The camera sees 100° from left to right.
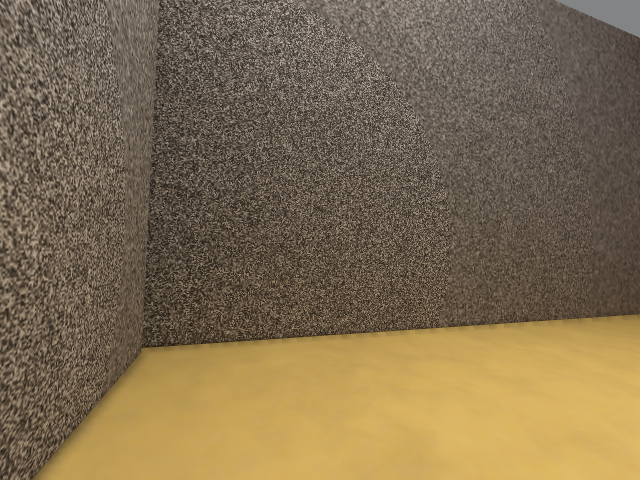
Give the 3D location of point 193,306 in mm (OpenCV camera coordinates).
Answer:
(-595, 313, 1267)

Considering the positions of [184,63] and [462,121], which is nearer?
[184,63]

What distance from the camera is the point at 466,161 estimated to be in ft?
5.767

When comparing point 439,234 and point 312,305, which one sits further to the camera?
point 439,234

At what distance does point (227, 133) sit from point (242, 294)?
79.5 centimetres

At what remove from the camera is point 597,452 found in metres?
0.671

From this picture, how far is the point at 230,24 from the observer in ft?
4.353

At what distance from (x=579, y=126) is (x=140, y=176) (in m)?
2.976

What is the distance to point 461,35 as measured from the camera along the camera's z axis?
1.754 m

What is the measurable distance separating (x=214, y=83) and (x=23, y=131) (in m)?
1.003

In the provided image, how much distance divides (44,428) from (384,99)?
1.852 m

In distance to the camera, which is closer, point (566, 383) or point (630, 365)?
point (566, 383)

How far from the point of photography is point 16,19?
17.72 inches

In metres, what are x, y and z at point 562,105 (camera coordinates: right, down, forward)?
(1.834, -1.017, 2.036)

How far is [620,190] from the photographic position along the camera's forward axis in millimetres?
2237

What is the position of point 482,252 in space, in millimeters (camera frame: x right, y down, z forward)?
(1081, 83, 1791)

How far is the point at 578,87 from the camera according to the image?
2092 millimetres

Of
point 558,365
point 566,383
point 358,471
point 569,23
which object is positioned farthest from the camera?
point 569,23

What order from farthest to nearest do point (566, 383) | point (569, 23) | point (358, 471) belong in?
point (569, 23), point (566, 383), point (358, 471)

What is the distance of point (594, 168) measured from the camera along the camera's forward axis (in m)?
2.140

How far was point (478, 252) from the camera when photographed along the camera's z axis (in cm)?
178.1

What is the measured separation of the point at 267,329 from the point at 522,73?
7.967 ft

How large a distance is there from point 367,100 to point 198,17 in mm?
929
